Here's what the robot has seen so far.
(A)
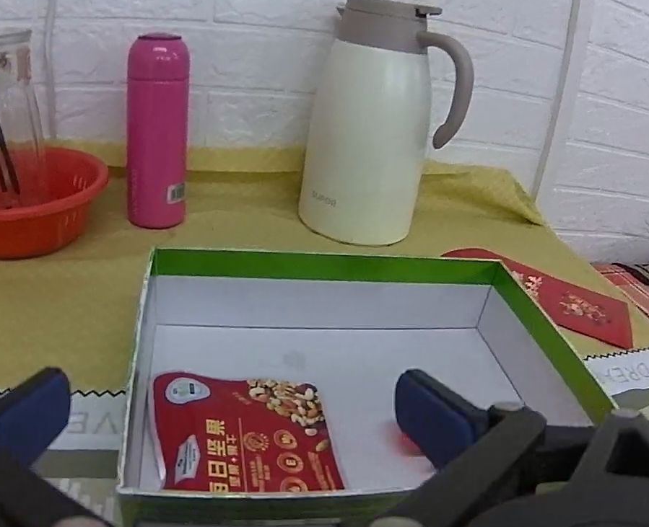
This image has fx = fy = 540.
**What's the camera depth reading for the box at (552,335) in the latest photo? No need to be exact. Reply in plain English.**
0.36m, roughly.

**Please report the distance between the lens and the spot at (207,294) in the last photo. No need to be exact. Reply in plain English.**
The camera is 0.39m from the spot at (207,294) in the last photo.

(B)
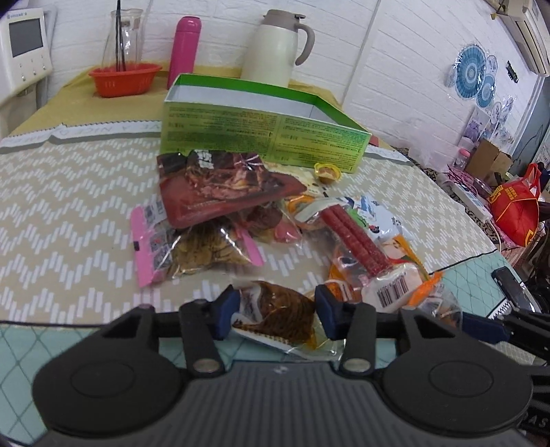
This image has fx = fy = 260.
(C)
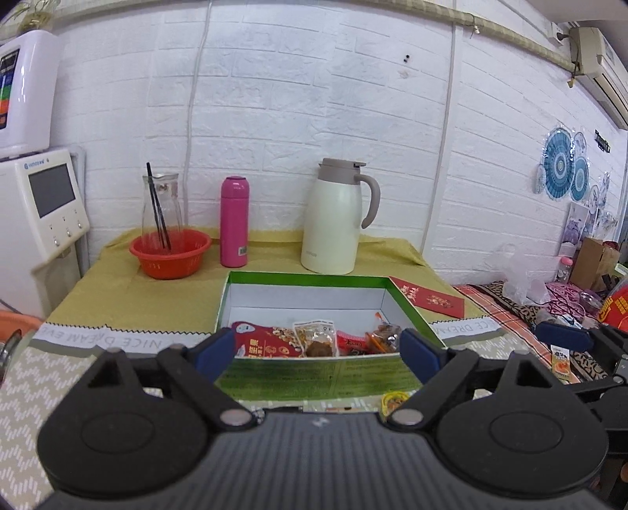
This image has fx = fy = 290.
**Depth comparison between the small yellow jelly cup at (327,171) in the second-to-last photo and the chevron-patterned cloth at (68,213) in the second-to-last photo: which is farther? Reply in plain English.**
The small yellow jelly cup is the more distant one.

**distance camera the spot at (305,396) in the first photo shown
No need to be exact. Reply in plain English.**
The camera is 0.36m from the spot at (305,396) in the first photo shown.

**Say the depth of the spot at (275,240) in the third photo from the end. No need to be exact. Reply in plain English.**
Roughly 0.57m.

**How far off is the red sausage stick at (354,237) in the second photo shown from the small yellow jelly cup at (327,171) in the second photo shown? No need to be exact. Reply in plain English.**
Roughly 0.14m in a straight line.

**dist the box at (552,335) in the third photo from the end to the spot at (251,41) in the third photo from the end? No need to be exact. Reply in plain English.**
~0.44m

